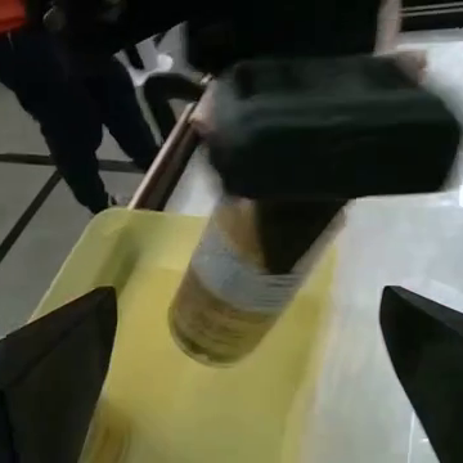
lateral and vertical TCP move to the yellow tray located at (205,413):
Left by 1.7 centimeters; down by 15.0 centimeters
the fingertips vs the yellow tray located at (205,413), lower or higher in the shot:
Higher
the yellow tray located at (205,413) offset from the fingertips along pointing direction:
12.2 centimeters
